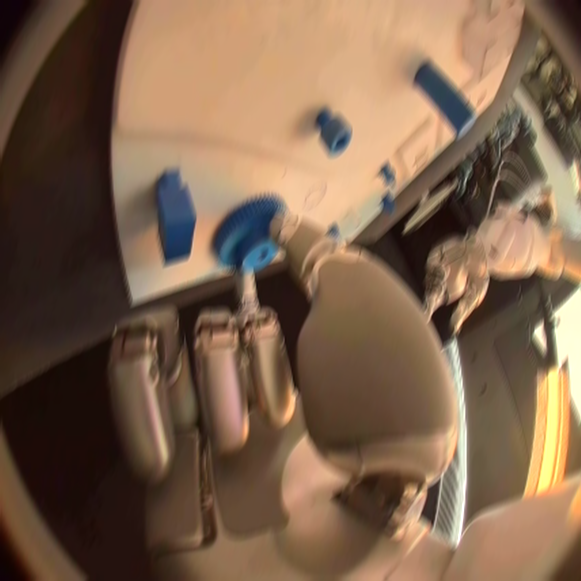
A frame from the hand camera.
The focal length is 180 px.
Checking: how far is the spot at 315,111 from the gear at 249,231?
7.2 centimeters
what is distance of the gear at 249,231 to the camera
12.0 centimeters
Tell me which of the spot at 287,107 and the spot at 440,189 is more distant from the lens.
the spot at 440,189
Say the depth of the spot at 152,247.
9.3 centimeters
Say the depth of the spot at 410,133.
14.0 centimeters
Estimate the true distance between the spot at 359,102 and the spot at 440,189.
166.4 centimeters
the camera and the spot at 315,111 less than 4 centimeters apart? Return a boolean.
false
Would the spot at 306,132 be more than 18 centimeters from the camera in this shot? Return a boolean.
false
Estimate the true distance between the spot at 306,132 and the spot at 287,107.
2.2 centimeters
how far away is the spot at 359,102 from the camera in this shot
8.3 centimeters
